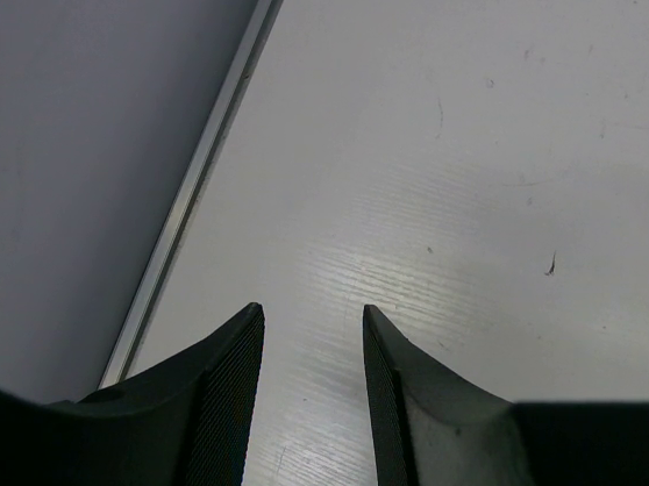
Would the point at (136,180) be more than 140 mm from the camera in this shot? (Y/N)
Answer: Y
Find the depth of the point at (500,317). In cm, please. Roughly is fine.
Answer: 25 cm
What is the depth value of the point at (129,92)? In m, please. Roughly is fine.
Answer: 0.27 m
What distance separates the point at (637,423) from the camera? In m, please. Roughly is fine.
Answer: 0.03 m
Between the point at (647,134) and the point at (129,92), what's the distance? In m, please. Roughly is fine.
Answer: 0.31 m
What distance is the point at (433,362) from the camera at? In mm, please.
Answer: 97 mm
